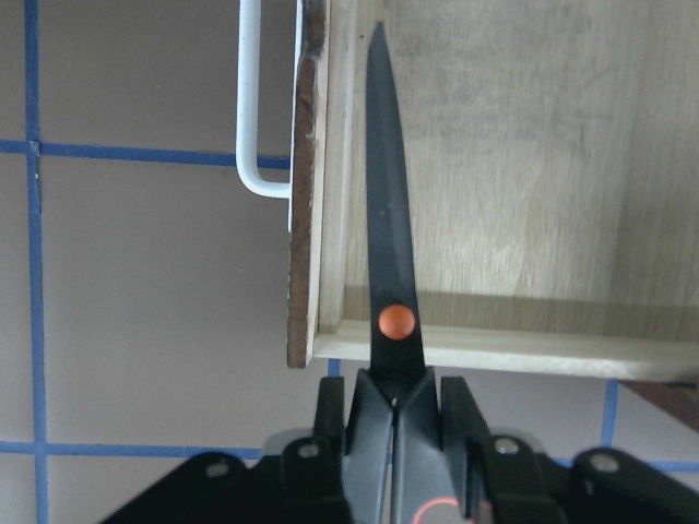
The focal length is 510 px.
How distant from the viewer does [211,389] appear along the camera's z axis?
16.19 inches

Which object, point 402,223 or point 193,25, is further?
point 193,25

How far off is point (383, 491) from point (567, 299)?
0.609 feet

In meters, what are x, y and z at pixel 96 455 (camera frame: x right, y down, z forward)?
(-0.211, 0.160, 0.412)

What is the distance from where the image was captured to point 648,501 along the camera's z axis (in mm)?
93

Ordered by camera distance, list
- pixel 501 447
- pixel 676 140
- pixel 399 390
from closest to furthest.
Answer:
pixel 501 447 < pixel 399 390 < pixel 676 140

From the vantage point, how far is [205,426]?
1.356ft

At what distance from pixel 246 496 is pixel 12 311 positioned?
38.7cm

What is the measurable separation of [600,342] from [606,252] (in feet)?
0.16

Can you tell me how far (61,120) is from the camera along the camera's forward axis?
0.39 meters

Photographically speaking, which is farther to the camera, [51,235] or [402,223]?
[51,235]

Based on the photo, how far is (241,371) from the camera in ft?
1.35

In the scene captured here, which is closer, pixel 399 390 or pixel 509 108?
pixel 399 390

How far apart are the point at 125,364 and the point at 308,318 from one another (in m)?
0.24

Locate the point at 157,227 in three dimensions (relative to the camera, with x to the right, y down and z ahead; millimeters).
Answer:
(-156, -26, 401)

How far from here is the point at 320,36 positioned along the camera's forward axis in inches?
9.25

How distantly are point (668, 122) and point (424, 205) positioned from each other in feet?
0.46

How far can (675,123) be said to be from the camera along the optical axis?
0.896ft

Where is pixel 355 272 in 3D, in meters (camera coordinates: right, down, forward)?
(0.001, 0.007, 0.287)

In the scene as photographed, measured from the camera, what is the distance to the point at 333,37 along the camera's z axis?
0.24 metres

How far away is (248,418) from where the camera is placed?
41.4 centimetres

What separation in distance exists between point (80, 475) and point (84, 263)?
0.17 metres

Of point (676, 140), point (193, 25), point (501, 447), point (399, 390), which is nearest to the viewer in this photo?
point (501, 447)
